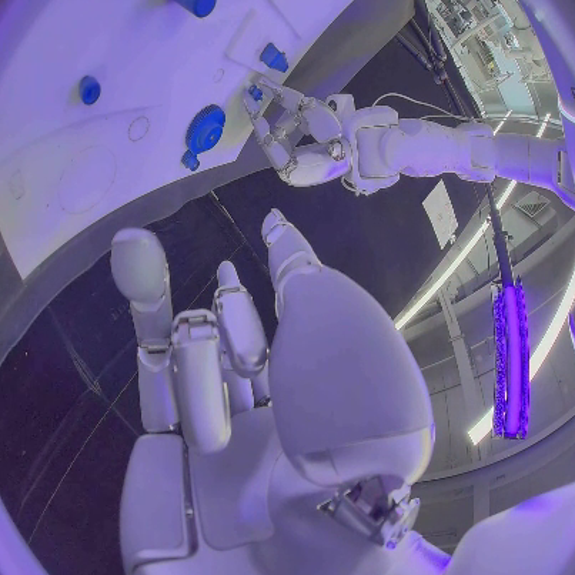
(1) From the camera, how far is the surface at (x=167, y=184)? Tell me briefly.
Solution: 0.239 m.
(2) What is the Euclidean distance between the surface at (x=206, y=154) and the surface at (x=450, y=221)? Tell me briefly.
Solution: roughly 1.369 m
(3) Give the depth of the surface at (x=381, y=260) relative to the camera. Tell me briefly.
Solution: Around 1.017 m.
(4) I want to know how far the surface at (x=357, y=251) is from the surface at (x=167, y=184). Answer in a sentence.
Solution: The distance is about 0.936 m.
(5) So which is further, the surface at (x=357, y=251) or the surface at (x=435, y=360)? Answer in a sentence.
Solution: The surface at (x=435, y=360) is further.
